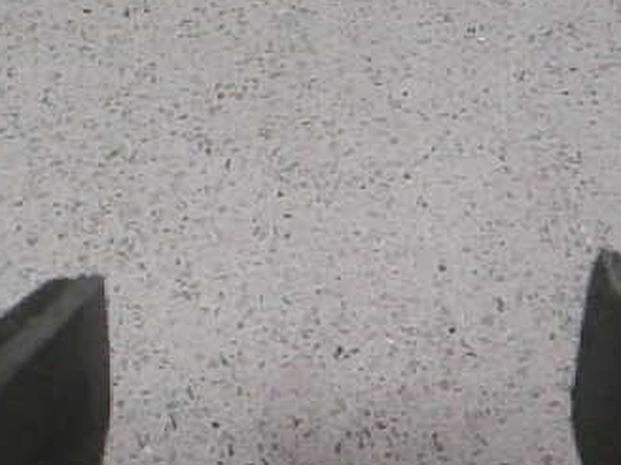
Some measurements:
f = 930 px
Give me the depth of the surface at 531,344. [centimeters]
The surface at 531,344 appears at a camera distance of 27.0 cm.
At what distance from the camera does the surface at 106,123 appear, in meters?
From the lens, the surface at 106,123 is about 0.302 m away.
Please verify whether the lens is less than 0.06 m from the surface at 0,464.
No.
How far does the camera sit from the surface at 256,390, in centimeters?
From the lens, the surface at 256,390 is about 26.4 cm away.
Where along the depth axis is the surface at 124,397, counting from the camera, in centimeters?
Measured from the camera, the surface at 124,397 is 26.2 cm away.
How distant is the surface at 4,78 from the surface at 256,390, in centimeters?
The surface at 256,390 and the surface at 4,78 are 13.6 cm apart.
